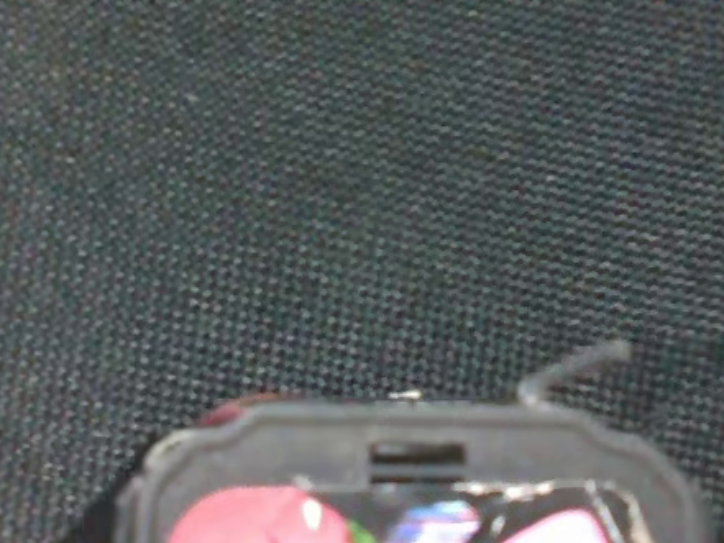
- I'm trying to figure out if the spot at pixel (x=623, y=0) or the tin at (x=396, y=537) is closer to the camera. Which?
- Should be the tin at (x=396, y=537).
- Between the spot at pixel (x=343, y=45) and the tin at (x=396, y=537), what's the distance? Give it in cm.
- 8.8 cm or so.
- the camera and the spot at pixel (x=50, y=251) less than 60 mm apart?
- No
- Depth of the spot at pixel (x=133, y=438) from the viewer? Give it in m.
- It's roughly 0.144 m from the lens.
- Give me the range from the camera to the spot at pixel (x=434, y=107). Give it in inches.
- The depth is 5.9 in.
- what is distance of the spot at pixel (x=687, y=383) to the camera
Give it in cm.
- About 15.1 cm from the camera.
